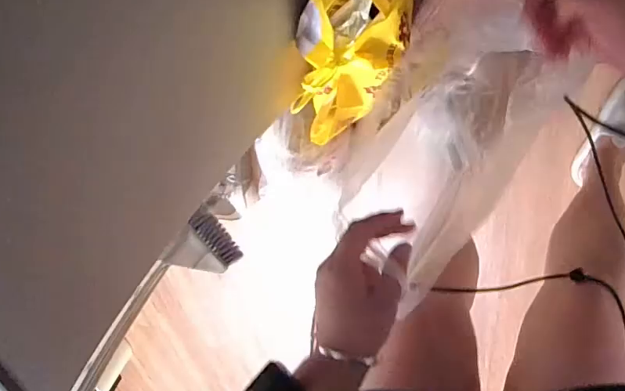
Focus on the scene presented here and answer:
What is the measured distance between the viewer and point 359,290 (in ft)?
1.400

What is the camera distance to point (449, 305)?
594 mm

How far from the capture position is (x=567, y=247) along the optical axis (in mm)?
617

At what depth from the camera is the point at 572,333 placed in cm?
50.3

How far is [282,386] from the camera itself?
38.7 cm

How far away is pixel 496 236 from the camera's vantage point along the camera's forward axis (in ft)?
3.494
